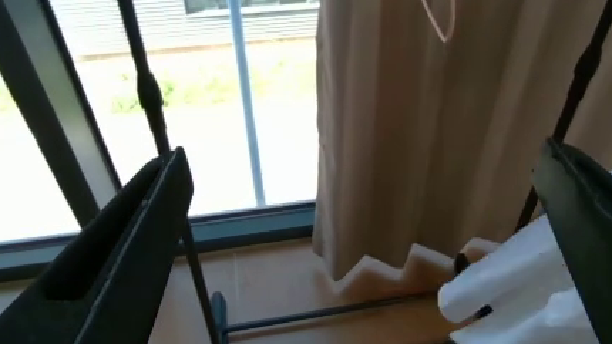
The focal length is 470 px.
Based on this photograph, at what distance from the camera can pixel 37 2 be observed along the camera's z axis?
3.433 feet

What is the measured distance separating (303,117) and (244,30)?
1.070ft

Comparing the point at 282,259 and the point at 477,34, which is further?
the point at 282,259

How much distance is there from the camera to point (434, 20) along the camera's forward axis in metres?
0.927

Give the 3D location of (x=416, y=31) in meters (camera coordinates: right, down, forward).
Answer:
(0.232, -0.291, 0.958)

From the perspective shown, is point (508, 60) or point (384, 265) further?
point (384, 265)

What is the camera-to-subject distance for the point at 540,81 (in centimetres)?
115.4

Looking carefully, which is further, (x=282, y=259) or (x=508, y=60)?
(x=282, y=259)

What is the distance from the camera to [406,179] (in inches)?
48.58

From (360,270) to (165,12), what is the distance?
3.218 ft

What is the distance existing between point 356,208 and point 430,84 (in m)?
0.418

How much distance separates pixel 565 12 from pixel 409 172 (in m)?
0.518

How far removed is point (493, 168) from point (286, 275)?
739 millimetres

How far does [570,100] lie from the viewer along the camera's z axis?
0.887 metres

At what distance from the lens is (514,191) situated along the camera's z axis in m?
1.395

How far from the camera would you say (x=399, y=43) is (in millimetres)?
988

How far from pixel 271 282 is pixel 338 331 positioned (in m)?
0.279

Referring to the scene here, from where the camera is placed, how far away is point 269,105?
136.5cm

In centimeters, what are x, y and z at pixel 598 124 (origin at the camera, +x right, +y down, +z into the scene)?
(83.5, -13.6, 127.1)

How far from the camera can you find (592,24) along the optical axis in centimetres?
102.1

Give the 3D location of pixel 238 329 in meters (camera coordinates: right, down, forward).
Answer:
(-0.199, 0.472, 1.387)
